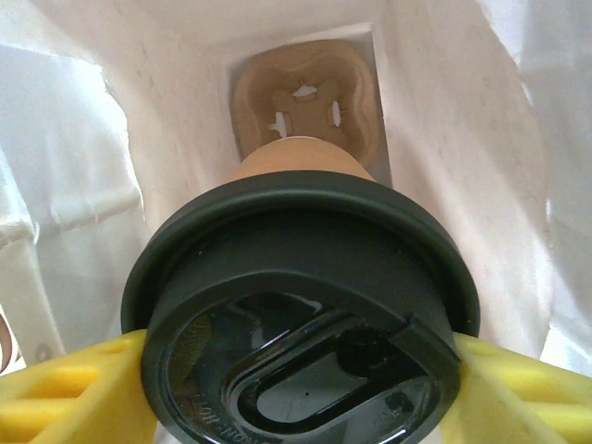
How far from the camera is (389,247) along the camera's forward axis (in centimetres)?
7.4

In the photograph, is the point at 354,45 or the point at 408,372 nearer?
the point at 408,372

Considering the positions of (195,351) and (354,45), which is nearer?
(195,351)

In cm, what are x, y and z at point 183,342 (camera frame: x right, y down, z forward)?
(-2.2, 2.4, 7.2)

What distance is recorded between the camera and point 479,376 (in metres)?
0.070

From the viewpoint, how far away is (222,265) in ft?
0.220

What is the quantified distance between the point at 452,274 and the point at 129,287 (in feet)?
0.236

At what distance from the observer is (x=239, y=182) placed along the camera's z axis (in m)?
0.075

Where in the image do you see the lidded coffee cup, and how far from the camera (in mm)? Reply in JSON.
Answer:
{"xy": [305, 305], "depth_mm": 68}

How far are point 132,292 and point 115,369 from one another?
1.7 centimetres

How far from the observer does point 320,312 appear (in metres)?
0.068

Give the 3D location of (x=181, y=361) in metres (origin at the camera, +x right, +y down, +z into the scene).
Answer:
(-0.023, 0.029, 0.075)

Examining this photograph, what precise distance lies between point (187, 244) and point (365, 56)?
233mm

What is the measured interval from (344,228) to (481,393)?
0.040m

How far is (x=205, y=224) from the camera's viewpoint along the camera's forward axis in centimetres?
7.4

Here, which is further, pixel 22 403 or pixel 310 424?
pixel 310 424

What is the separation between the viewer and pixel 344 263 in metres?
0.066

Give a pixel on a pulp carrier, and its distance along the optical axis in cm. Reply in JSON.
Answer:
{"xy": [305, 89], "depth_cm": 30.1}

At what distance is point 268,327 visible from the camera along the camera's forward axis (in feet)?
0.234
